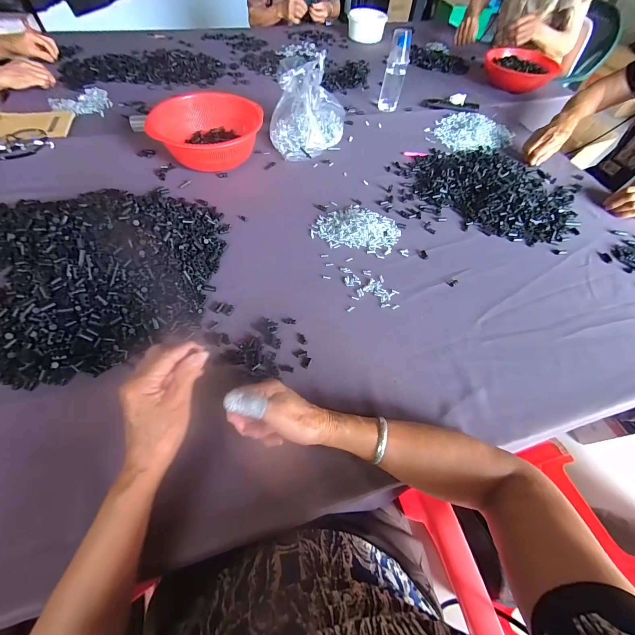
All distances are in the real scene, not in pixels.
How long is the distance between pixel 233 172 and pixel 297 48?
921 millimetres

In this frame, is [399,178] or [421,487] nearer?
[421,487]

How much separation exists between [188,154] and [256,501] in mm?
687

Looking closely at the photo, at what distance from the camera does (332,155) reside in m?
0.750

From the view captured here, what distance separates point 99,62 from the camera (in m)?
1.021

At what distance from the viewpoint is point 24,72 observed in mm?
852

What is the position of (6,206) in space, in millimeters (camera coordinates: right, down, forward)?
(-619, -222, 588)

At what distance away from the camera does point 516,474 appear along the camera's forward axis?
0.312 metres

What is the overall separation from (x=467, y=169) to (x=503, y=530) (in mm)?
718

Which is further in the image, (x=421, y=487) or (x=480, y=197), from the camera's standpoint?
(x=480, y=197)

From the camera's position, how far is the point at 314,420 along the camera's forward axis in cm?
33.4

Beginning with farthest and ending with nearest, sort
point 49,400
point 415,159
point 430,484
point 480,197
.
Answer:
point 415,159, point 480,197, point 49,400, point 430,484

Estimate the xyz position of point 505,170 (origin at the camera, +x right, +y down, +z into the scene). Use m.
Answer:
(0.441, -0.345, 0.694)

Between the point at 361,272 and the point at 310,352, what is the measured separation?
0.626ft

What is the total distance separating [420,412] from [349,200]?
0.469 meters

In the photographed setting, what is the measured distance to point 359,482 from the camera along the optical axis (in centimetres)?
37.6

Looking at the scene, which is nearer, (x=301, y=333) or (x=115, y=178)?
(x=301, y=333)

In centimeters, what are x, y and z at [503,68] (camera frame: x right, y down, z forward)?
(63.7, -85.4, 101.2)

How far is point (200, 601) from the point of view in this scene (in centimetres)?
33.7

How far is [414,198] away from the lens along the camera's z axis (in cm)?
66.9

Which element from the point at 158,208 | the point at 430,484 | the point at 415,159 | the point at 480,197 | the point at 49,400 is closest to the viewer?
the point at 430,484

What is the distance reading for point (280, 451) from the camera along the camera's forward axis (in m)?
0.389

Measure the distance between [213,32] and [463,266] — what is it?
1.499 meters
